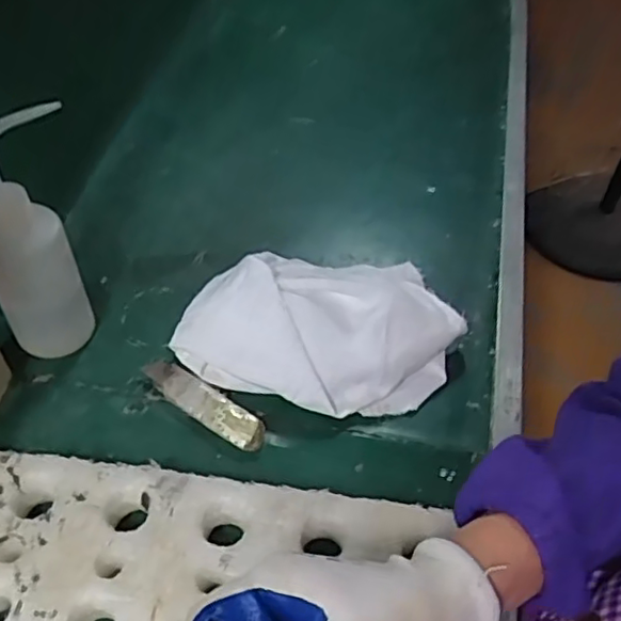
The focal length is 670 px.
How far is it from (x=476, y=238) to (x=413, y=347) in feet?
0.619

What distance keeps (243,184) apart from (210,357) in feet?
0.834

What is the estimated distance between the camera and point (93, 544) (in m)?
0.381

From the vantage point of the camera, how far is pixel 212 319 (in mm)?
502

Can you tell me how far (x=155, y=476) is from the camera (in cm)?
41.6

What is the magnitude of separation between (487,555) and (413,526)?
8.6cm

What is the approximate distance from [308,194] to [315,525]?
37.7 cm

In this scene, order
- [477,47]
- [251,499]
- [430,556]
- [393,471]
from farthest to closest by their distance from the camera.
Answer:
[477,47]
[393,471]
[251,499]
[430,556]

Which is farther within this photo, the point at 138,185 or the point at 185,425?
the point at 138,185

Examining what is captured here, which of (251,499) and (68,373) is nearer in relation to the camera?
(251,499)

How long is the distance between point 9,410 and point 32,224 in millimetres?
138

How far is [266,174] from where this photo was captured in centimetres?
70.3

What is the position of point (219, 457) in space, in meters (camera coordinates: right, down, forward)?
(-0.065, 0.105, 0.465)

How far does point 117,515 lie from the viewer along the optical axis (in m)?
0.417

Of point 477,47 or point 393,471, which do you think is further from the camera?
point 477,47

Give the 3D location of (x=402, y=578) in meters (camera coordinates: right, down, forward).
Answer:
(0.042, 0.121, 0.289)

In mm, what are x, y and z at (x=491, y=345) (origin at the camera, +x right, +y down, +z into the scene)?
(145, 29, 540)

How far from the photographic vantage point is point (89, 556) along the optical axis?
1.236 ft

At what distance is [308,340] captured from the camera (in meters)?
0.492

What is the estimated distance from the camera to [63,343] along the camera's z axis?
1.702 feet

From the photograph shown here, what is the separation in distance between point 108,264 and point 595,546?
44.4 cm

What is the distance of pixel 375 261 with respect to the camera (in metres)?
0.624

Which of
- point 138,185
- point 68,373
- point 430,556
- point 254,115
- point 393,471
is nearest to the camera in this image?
point 430,556
